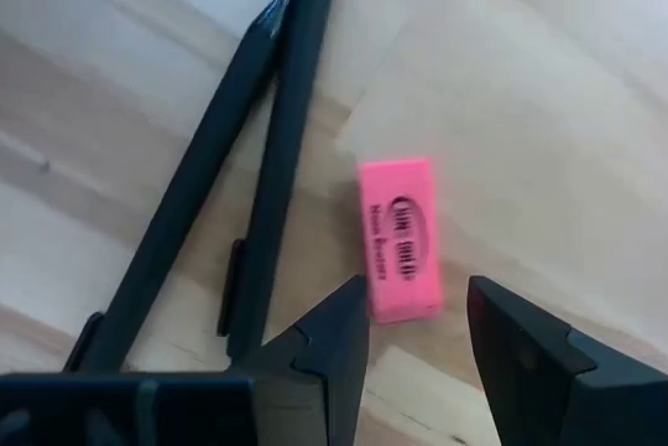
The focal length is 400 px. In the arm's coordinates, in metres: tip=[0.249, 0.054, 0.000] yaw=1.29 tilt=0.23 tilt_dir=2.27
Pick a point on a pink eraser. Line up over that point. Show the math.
Pink eraser: at (398, 238)
Where the gripper would land: (417, 283)
Offset right in the image ≈ -0.006 m
Offset up in the image ≈ 0.014 m
Image right, in the arm's axes = (cos(yaw), sin(yaw)) = (cos(1.29), sin(1.29)) = (0.277, 0.961)
Image up, in the arm's axes = (-sin(yaw), cos(yaw)) = (-0.961, 0.277)
Move = offset right × image right + offset up × image up = -0.006 × (0.277, 0.961) + 0.014 × (-0.961, 0.277) = (-0.015, -0.002) m
Goal = tip + move = (0.249, 0.054) + (-0.015, -0.002) = (0.234, 0.052) m
Distance to move = √((-0.015)² + (-0.002)²) = 0.015 m
Lined up before moving (within 0.02 m)? 0.015 < 0.02, so yes
